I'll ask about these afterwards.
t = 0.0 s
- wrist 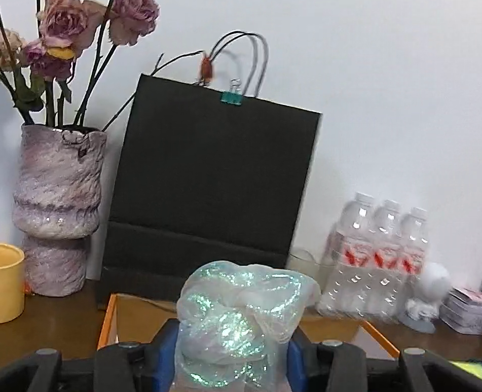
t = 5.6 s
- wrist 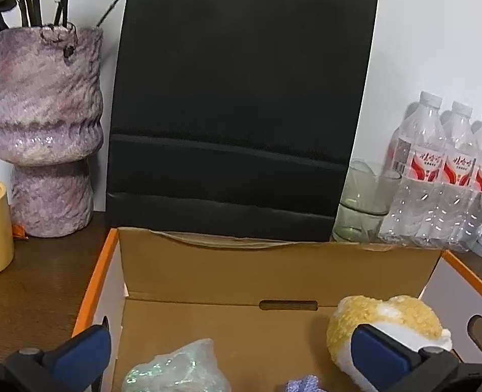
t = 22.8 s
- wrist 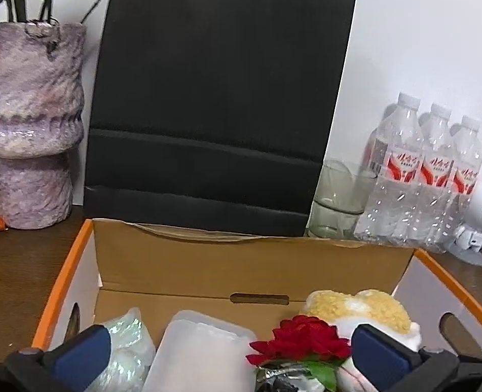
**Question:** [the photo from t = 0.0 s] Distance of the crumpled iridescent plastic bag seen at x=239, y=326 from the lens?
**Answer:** It's roughly 4.9 in from the lens.

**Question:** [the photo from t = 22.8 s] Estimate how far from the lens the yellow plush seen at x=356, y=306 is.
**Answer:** It's about 10.5 in away.

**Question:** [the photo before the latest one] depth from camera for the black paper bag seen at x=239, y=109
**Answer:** Estimated at 14.9 in.

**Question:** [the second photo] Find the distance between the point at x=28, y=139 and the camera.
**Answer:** Close to 13.7 in.

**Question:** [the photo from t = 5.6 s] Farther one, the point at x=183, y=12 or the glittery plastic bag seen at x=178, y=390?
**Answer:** The point at x=183, y=12 is further.

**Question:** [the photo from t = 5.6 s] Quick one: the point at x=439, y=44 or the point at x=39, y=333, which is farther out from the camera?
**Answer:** The point at x=439, y=44, by depth.

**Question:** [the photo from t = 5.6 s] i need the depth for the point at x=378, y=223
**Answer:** The point at x=378, y=223 sits about 19.5 in away.

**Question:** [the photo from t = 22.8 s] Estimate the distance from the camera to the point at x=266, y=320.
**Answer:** About 13.1 in.

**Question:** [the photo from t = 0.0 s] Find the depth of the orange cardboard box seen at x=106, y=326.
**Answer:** The camera is 12.9 in from the orange cardboard box seen at x=106, y=326.

